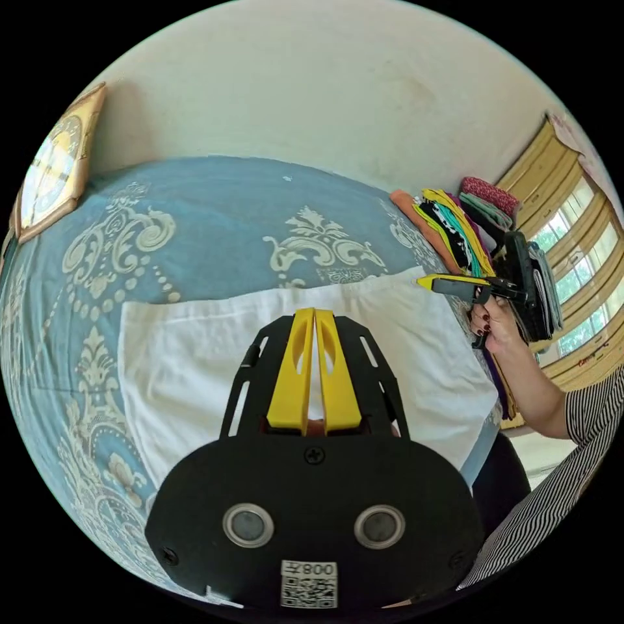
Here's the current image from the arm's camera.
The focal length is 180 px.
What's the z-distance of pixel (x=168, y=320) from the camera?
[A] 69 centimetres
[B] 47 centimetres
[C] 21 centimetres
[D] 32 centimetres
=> C
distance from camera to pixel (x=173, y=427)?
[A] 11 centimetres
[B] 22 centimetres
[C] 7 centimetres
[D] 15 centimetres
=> D
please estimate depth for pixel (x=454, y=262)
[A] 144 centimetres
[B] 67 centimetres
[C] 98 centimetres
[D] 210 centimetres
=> B
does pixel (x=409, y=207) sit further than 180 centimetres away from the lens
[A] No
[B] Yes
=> A
